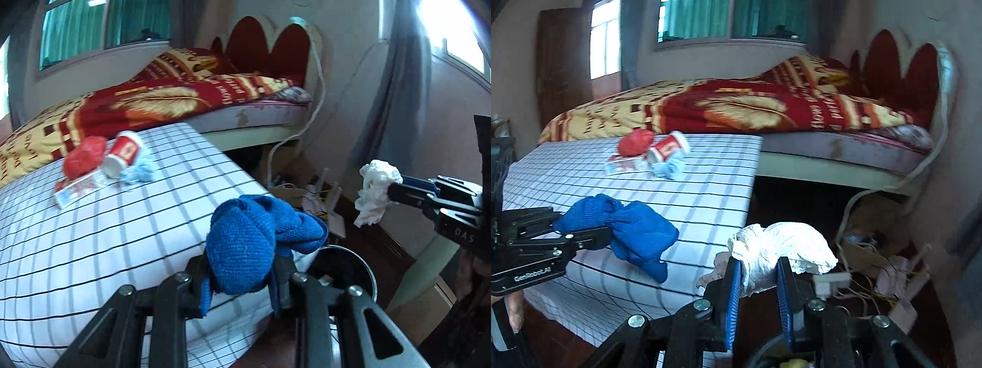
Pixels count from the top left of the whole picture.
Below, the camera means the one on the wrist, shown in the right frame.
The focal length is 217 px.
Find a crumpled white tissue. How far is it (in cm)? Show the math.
Position in the image: (786, 246)
Opposite edges: (752, 224), (771, 287)
Apparent size = √((771 - 752)² + (287 - 224)²) = 66 px
True size ≈ 4.2 cm
Distance from the camera = focal length · true size / apparent size = 217 · 4.2 / 66 = 13.8 cm
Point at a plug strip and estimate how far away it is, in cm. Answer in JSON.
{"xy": [835, 278], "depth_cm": 67.7}
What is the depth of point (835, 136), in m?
0.664
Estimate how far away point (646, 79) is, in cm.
181.0
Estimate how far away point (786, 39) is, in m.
1.606
